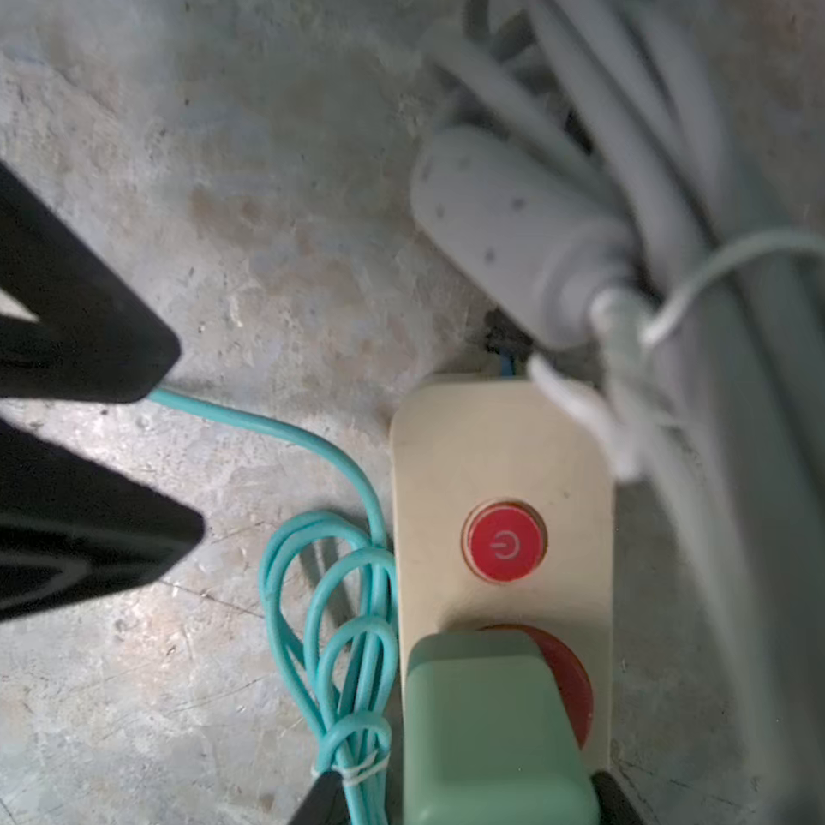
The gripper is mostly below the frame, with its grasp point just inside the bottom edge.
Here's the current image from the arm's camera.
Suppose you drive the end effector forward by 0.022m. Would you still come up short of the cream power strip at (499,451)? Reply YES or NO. YES
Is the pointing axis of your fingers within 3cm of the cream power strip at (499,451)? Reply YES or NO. NO
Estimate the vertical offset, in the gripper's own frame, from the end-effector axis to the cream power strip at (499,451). 0.039m up
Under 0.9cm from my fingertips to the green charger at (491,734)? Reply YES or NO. NO
